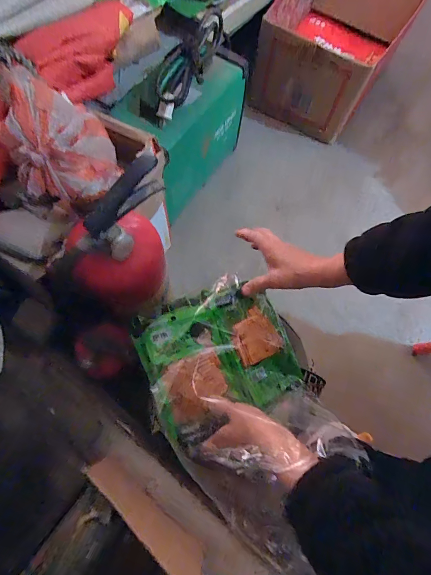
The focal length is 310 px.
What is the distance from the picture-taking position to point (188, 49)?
60.6cm

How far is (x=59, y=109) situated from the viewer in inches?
15.76

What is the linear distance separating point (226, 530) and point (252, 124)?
987mm

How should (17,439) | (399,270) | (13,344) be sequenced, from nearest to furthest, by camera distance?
(399,270) < (17,439) < (13,344)

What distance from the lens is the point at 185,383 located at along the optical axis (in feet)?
1.36

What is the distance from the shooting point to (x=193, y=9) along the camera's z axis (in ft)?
2.38

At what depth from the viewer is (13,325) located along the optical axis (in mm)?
480

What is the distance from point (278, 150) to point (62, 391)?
87.2cm

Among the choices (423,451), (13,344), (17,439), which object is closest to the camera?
(17,439)

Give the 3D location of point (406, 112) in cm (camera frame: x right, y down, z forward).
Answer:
(67.7, -61.8, 114.0)

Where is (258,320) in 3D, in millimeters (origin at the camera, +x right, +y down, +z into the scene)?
(67, 53, 484)

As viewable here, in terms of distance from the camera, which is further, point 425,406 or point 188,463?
point 425,406

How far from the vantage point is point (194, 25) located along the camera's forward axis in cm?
73.4

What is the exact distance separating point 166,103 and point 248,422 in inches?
22.42

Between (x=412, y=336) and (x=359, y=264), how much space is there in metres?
0.52

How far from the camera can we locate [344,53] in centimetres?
104.9

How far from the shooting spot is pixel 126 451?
18.99 inches

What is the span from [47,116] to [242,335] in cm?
38.5

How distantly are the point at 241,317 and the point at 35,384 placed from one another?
1.065ft

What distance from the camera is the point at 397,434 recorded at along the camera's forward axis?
0.64 metres

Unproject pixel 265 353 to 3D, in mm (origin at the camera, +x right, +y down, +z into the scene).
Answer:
(75, 99, 468)

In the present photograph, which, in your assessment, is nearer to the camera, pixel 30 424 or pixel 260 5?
pixel 30 424

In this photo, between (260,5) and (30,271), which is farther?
(260,5)
